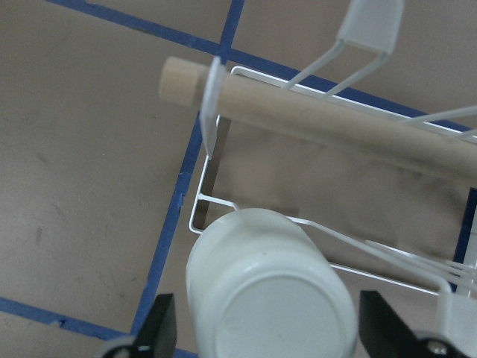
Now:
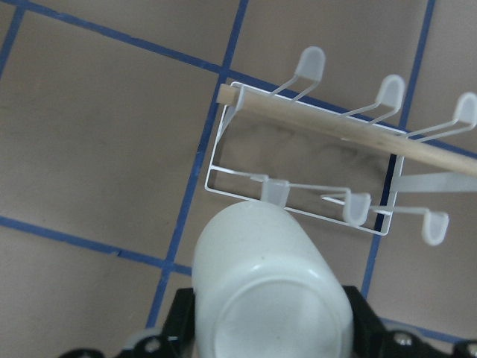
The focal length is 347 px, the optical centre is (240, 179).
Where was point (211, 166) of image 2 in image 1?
[199, 195]
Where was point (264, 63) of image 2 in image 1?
[282, 39]
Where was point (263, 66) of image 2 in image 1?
[280, 44]
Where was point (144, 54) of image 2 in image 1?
[103, 27]
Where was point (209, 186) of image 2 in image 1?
[195, 226]
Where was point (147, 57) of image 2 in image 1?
[107, 32]
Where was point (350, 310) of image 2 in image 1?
on the gripper
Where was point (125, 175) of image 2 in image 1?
[72, 207]
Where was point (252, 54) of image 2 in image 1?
[264, 26]
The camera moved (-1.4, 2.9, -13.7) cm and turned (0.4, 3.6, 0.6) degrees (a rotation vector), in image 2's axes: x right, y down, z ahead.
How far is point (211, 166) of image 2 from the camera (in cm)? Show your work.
In image 1: (199, 195)
Lens distortion: small
With the camera's turn undone = (199, 195) rotated by (-0.4, -3.6, -0.6) degrees = (177, 198)
Parallax in x = 177 − 211 = -34 px
Pixels from centre = 177 − 240 = -63 px
Depth = (focal length × move right − pixels from centre × move ahead) ÷ parallax = (347 × (-1.4) − (-63) × (-13.7)) ÷ (-34) = (-485.8 − 863.1) ÷ (-34) = -1348.9 ÷ (-34) = 39.7 cm
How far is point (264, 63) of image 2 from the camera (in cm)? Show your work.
In image 1: (282, 39)
Lens distortion: small
With the camera's turn undone = (282, 39) rotated by (-0.4, -3.6, -0.6) degrees = (258, 42)
Parallax in y = 42 − 63 = -21 px
Pixels from centre = 42 − 179 = -137 px
Depth = (focal length × move down − pixels from centre × move ahead) ÷ parallax = (347 × 2.9 − (-137) × (-13.7)) ÷ (-21) = (1006.3 − 1876.9) ÷ (-21) = -870.6 ÷ (-21) = 41.5 cm
